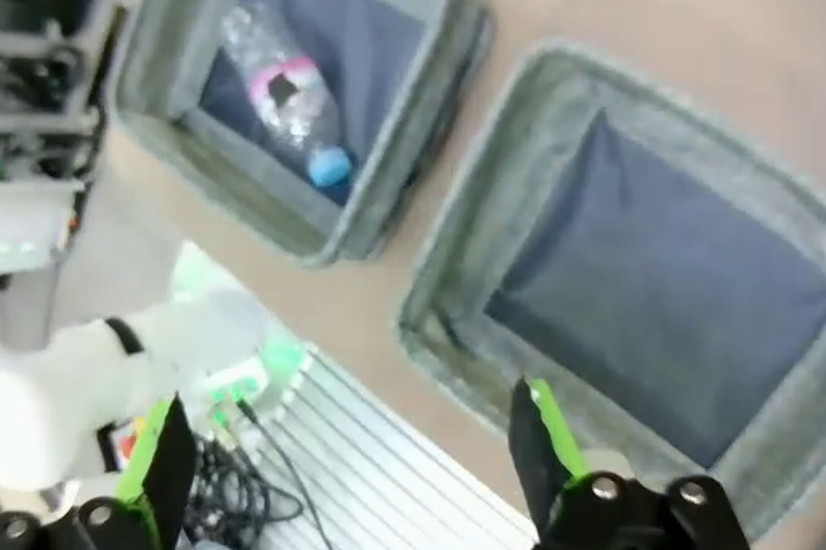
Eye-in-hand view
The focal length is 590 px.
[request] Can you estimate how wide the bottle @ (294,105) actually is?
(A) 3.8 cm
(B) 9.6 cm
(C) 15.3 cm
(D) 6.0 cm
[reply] (D)
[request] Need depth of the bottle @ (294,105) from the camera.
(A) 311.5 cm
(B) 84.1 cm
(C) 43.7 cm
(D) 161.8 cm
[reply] (C)
